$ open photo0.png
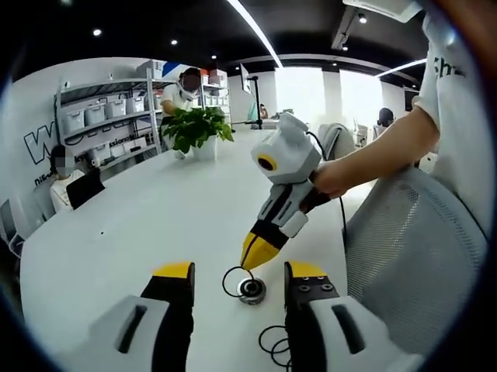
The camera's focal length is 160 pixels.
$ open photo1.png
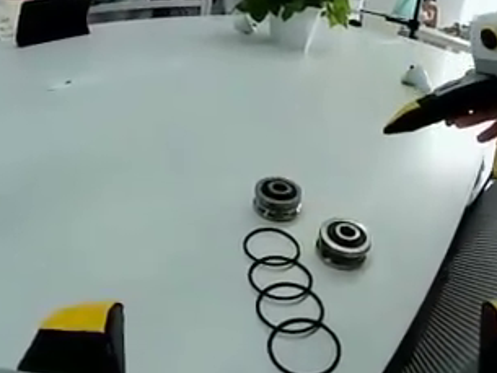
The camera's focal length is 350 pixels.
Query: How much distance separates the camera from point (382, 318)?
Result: about 210 mm
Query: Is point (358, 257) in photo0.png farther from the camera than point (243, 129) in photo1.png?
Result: no
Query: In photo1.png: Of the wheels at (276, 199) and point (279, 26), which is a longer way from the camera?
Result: point (279, 26)
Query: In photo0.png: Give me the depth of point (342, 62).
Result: about 3521 mm
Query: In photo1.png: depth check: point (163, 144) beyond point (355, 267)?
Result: yes
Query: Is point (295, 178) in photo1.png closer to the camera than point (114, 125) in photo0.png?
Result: yes
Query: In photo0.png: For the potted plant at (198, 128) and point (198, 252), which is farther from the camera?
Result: the potted plant at (198, 128)
